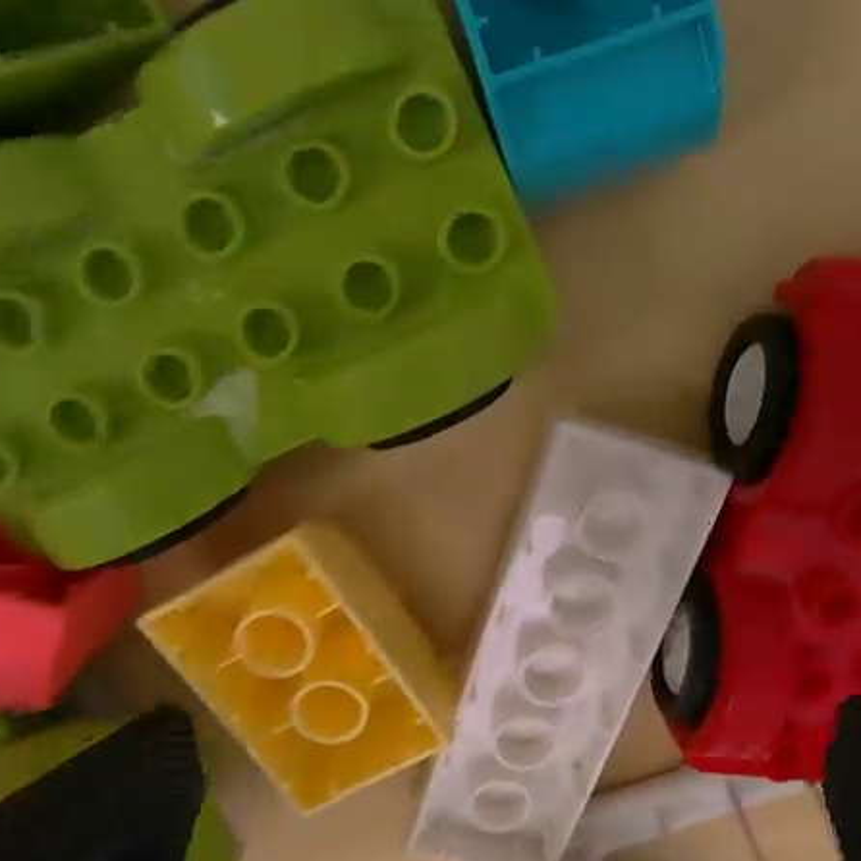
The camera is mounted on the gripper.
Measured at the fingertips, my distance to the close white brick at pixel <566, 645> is 48 millimeters.
